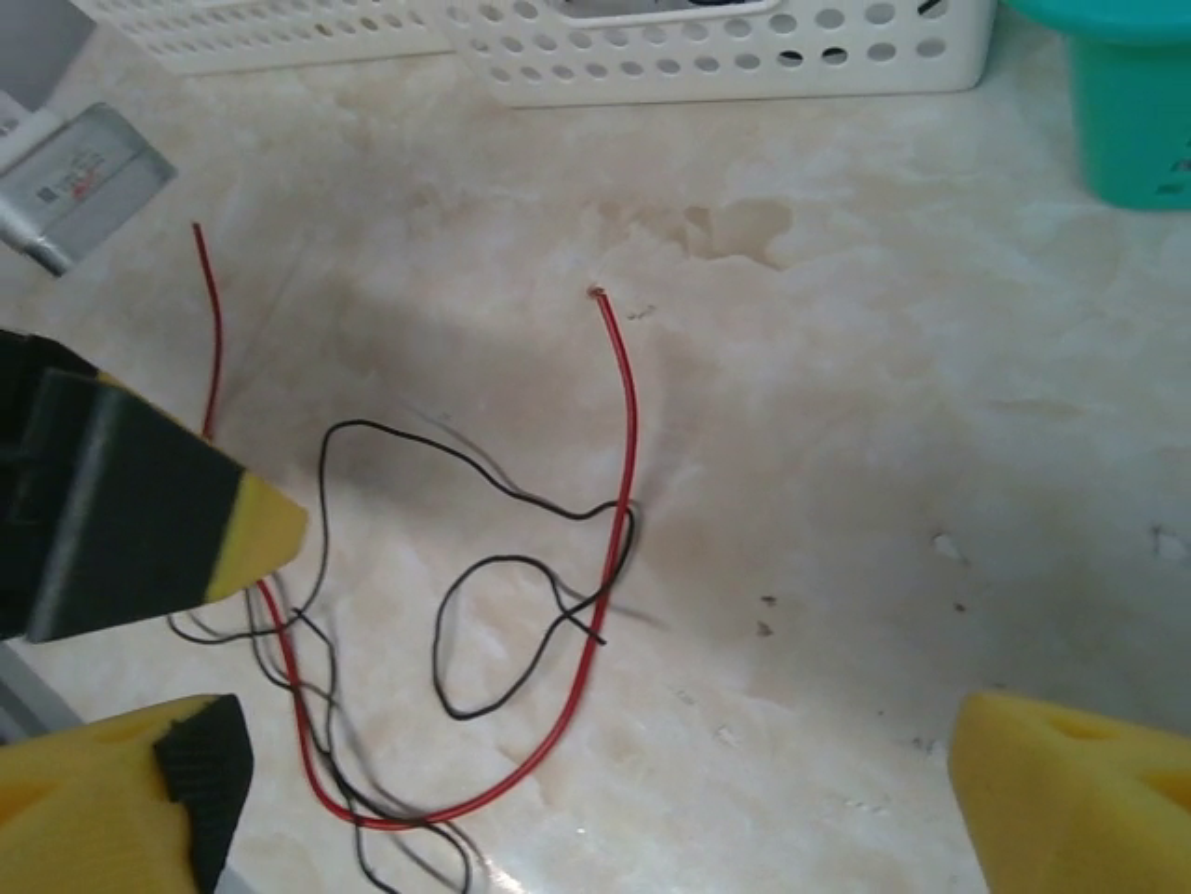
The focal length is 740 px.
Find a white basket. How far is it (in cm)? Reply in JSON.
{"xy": [676, 51], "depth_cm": 25.3}
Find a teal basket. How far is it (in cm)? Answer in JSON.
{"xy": [1147, 107], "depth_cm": 15.8}
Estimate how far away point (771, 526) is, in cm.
22.1
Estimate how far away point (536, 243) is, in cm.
29.1
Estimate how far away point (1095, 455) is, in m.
0.20
